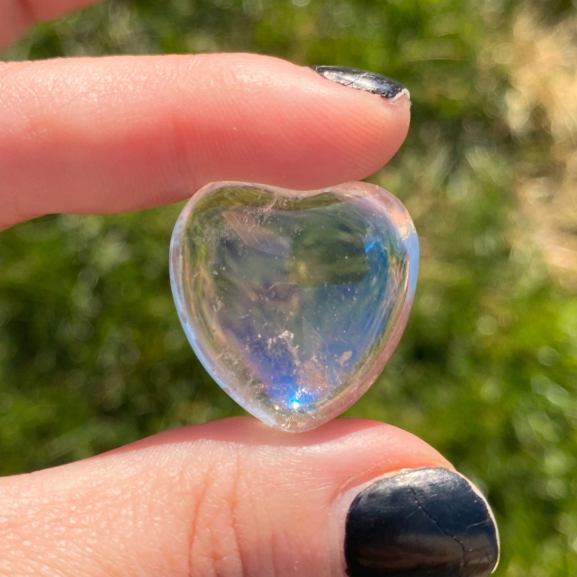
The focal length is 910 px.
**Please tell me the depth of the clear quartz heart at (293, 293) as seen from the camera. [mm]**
90

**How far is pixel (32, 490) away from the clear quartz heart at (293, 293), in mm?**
31

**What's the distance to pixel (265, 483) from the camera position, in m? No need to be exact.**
0.08

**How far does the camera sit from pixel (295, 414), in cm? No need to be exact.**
9

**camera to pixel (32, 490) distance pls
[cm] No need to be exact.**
8

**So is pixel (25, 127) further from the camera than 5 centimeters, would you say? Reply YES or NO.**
YES

